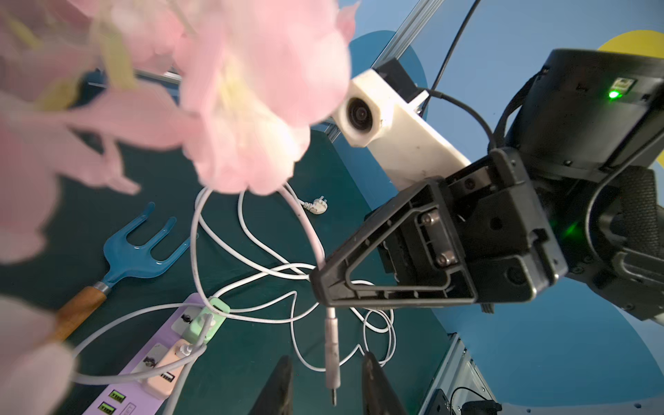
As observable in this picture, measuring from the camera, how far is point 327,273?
0.108 metres

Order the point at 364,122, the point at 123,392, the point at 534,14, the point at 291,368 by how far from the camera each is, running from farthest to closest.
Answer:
1. the point at 534,14
2. the point at 123,392
3. the point at 364,122
4. the point at 291,368

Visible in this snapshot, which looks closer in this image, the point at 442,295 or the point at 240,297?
the point at 442,295

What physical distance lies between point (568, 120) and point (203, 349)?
1.048 feet

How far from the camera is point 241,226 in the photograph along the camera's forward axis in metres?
0.397

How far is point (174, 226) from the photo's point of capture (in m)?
0.333

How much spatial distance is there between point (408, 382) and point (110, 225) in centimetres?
55.3

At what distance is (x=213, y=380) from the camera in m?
0.279

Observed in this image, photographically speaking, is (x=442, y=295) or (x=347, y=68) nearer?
(x=347, y=68)

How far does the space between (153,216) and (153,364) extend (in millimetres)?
180

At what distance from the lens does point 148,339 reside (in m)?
0.260

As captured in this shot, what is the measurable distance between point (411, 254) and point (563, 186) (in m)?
0.104

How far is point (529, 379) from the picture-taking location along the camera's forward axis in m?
0.547

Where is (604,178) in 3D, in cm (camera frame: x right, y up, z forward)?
(15.2, 2.4, 12.8)

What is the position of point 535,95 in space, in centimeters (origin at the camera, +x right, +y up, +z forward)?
(12.5, 7.3, 14.1)

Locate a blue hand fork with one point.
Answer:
(141,250)

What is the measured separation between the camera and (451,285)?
12.7 cm

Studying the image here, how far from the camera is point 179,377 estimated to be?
231mm
